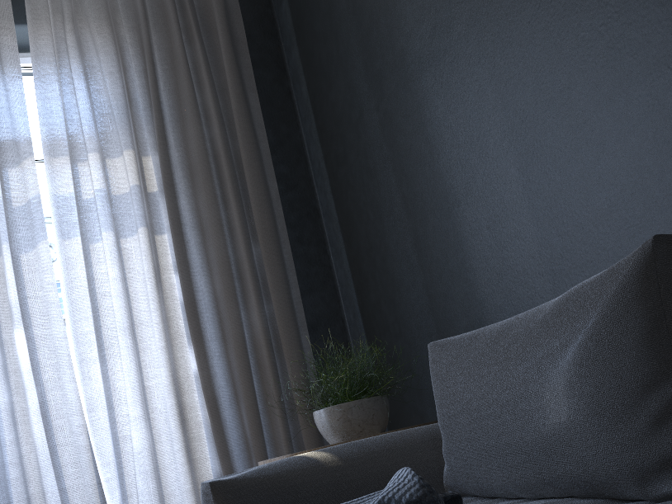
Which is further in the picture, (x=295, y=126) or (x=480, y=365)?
(x=295, y=126)

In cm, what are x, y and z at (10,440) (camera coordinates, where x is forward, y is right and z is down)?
(260, -117, 68)

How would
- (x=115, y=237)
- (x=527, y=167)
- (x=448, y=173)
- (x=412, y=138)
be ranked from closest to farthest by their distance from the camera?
1. (x=527, y=167)
2. (x=448, y=173)
3. (x=412, y=138)
4. (x=115, y=237)

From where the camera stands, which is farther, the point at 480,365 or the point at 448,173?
the point at 448,173

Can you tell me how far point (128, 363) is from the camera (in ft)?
9.30

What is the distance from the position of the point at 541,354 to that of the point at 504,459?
0.24 metres

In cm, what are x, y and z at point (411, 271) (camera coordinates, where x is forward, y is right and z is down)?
(261, 27, 7)

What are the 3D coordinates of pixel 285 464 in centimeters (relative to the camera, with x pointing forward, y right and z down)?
(176, -12, 52)

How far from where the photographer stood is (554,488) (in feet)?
4.16

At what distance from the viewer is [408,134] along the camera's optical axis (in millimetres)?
2496

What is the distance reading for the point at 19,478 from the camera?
8.42 feet

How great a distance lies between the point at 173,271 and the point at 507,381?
6.18 ft

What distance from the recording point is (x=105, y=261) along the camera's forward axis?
2.89 m

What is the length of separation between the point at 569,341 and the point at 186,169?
2269 millimetres

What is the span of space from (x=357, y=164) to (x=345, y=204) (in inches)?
9.5

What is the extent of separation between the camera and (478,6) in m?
2.00

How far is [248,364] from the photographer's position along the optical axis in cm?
291

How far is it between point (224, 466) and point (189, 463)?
13cm

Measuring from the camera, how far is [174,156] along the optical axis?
3140mm

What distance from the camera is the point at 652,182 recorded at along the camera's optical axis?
1480mm

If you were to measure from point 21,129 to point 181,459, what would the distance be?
1.48 m

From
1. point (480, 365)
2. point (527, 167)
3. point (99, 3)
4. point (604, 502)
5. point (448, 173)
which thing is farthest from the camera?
point (99, 3)

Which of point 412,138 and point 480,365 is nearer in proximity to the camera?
point 480,365
